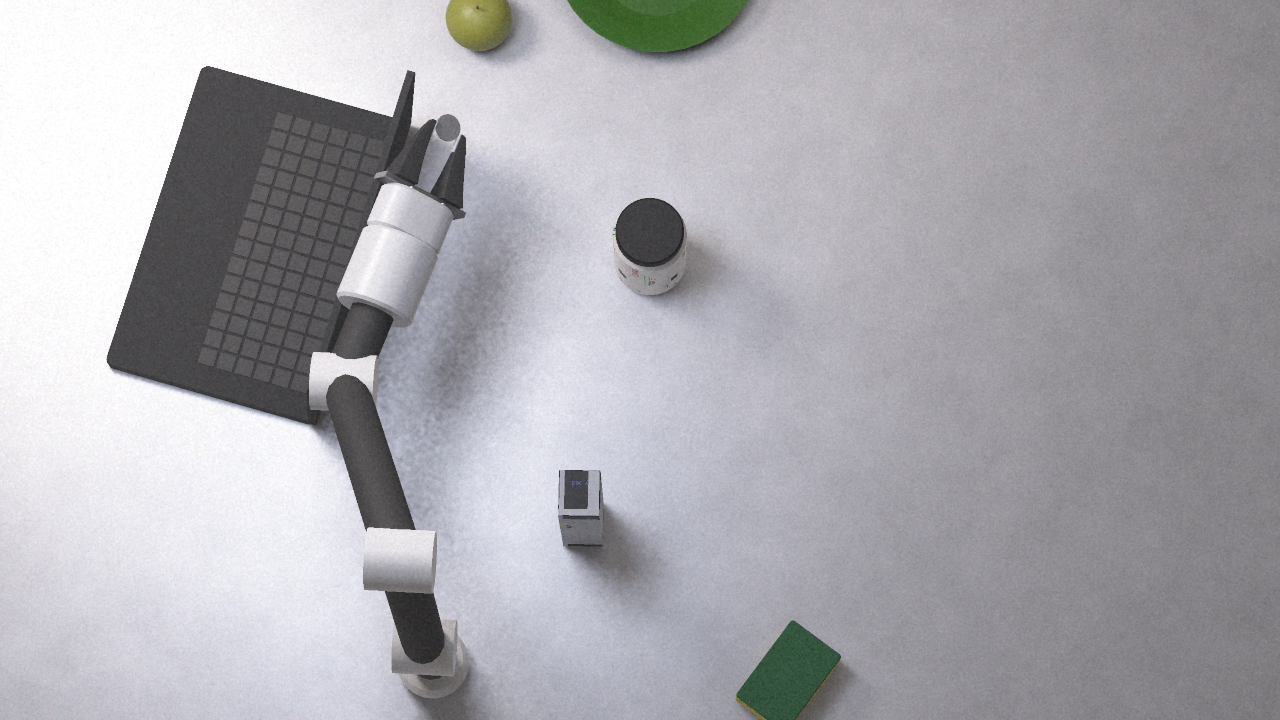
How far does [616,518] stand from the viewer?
346.7 centimetres

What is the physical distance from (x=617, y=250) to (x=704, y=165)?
17.7 centimetres

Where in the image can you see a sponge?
(788, 675)

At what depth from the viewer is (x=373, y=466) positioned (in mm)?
3057

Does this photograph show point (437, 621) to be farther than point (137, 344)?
No

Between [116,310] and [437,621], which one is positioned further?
[116,310]

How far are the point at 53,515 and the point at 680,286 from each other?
0.650m

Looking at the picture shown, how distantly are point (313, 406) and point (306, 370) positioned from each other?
305 mm

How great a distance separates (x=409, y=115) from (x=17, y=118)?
0.403 meters

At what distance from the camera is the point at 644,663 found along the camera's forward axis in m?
3.438

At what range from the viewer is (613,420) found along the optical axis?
3.487 m

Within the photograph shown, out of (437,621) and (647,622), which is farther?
(647,622)

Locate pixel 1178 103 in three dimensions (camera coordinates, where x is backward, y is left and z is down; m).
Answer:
(-3.548, -0.534, -0.254)

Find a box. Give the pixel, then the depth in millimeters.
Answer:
(581,507), 3285 millimeters

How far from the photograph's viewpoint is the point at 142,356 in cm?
349.0

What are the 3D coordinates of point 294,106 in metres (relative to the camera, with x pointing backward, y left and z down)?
(-3.541, 0.342, -0.251)

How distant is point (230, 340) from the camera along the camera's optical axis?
3.492m

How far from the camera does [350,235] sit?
351.3cm

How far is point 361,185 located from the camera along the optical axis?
3523mm
